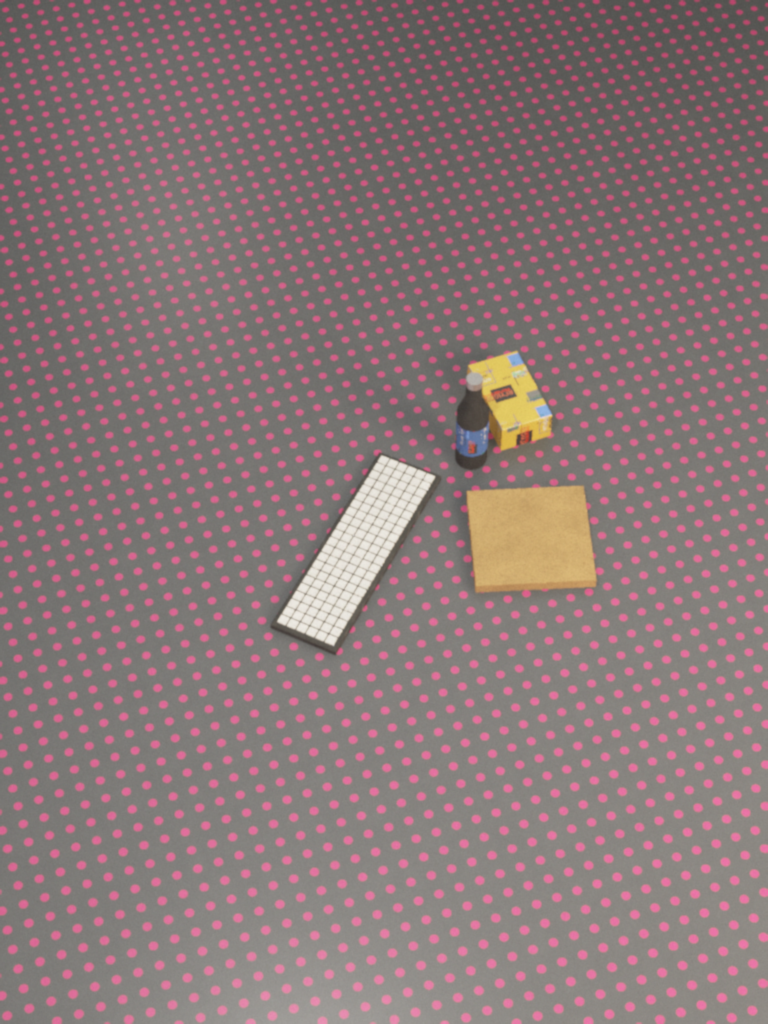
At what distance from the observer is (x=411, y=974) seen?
3.41 meters

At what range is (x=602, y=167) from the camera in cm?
447.8

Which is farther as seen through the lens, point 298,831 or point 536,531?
point 536,531

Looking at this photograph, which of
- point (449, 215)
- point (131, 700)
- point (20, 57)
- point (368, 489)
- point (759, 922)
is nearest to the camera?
point (759, 922)

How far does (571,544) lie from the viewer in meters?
3.88

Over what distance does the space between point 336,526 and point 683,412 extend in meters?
0.72

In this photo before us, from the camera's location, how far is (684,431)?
406.0 centimetres

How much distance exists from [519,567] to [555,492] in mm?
184

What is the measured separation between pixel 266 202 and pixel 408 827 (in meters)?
1.48

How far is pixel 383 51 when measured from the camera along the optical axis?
15.396 feet

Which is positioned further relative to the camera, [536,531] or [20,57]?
[20,57]

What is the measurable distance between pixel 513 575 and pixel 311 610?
0.37 meters

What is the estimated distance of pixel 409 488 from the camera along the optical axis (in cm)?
396.1

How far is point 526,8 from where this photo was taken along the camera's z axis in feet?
15.67

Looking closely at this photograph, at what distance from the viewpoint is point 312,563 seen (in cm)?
386.5

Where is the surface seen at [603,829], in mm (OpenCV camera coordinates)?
(366, 530, 3560)

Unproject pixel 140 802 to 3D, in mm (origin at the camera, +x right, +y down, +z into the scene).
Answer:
(-410, 489, 3594)
